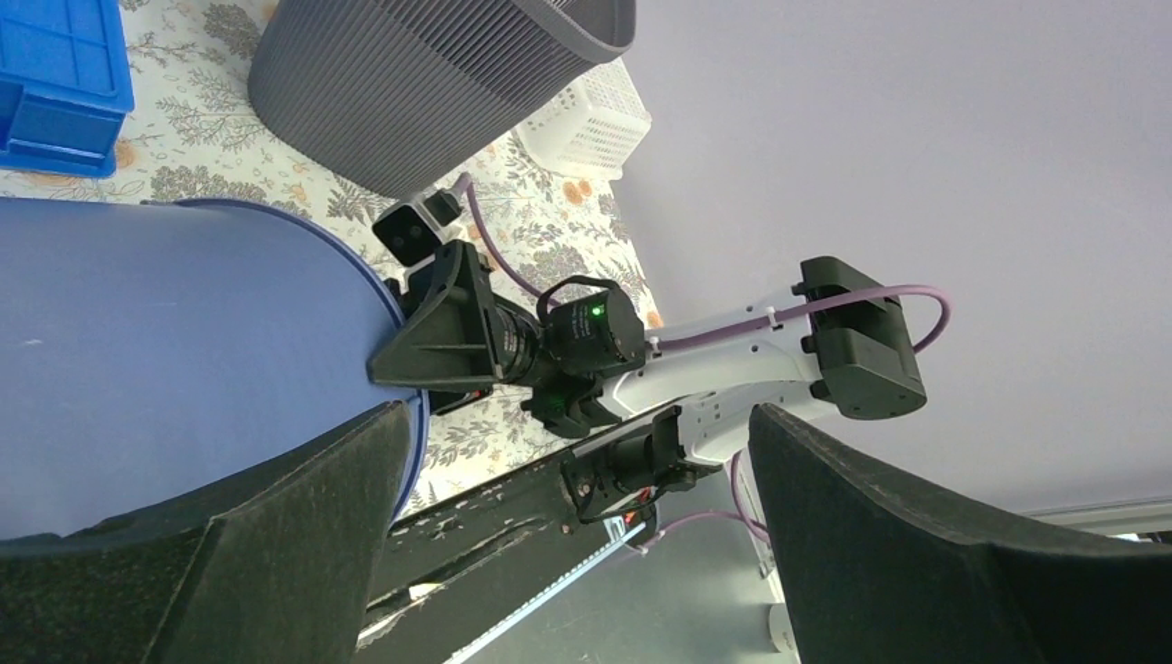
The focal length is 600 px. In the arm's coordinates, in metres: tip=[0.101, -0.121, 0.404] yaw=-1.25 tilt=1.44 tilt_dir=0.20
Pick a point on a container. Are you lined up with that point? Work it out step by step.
Container: at (196, 318)
Where the gripper would land if lowered vertically: (166, 572)
Gap right in the picture ≈ -0.068 m (as if seen from straight overhead; perspective puts the point's pixel right of the landing spot)
Gap up in the picture ≈ 0.059 m
Picture right, in the arm's axes = (cos(yaw), sin(yaw)) = (cos(-1.25), sin(-1.25)) = (0.315, -0.949)
Picture up, in the arm's axes = (-sin(yaw), cos(yaw)) = (0.949, 0.315)
Move = gap right * picture right + gap up * picture up = -0.068 * (0.315, -0.949) + 0.059 * (0.949, 0.315) = (0.035, 0.083) m
Target = tip + move = (0.101, -0.121) + (0.035, 0.083) = (0.136, -0.038) m
Length of the move = sqrt(0.035^2 + 0.083^2) = 0.090 m
Lined up (within 0.02 m)? 0.090 >= 0.02, so no
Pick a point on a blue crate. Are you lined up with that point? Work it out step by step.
Blue crate: at (67, 100)
Where the gripper would land if lowered vertically: (166, 572)
Gap right in the picture ≈ -0.156 m
Gap up in the picture ≈ 0.256 m
Picture right, in the arm's axes = (cos(yaw), sin(yaw)) = (cos(-1.25), sin(-1.25)) = (0.315, -0.949)
Picture up, in the arm's axes = (-sin(yaw), cos(yaw)) = (0.949, 0.315)
Move = gap right * picture right + gap up * picture up = -0.156 * (0.315, -0.949) + 0.256 * (0.949, 0.315) = (0.194, 0.229) m
Target = tip + move = (0.101, -0.121) + (0.194, 0.229) = (0.295, 0.108) m
Length of the move = sqrt(0.194^2 + 0.229^2) = 0.300 m
Lined up (within 0.02 m)? 0.300 >= 0.02, so no
